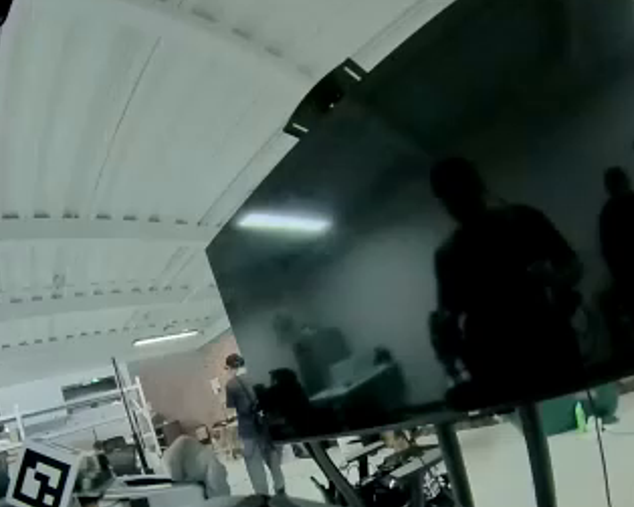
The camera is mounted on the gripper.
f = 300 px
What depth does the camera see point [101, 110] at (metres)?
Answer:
1.700 metres
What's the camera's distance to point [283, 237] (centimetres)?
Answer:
81.1 centimetres
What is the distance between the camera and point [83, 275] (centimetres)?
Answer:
291.8 centimetres
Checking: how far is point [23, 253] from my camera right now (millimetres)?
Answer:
2167 millimetres
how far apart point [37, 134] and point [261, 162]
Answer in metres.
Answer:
1.798 metres
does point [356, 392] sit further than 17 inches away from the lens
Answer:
yep
